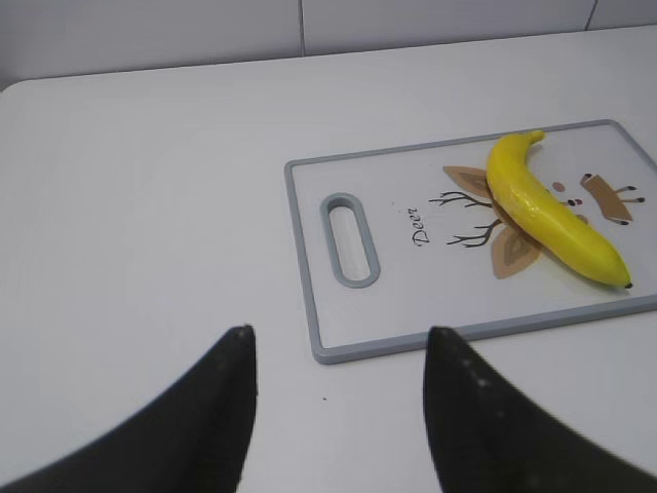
From the lens, the slot handle at (349, 237) is about 0.457 m away.
The depth gap between the board at (338, 338) and the farther pixel (182, 138) is 0.173 m.
The estimated depth of pixel (635, 392) from the camera is 0.359 m.
In this image, the depth of pixel (321, 172) is roughly 0.513 m.
Looking through the camera, pixel (99, 324) is about 0.404 m away.
The estimated distance from the board at (338, 338) to pixel (99, 324) is 0.191 m.
